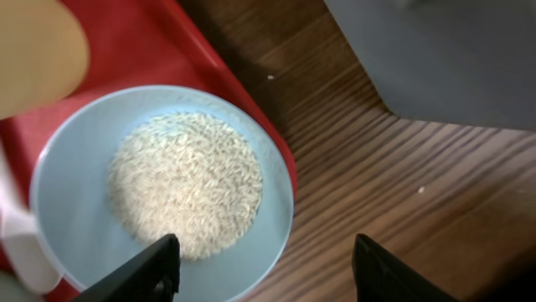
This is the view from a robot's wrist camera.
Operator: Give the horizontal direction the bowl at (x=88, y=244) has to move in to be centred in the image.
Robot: Right
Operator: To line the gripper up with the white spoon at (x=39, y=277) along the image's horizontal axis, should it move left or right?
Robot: Left
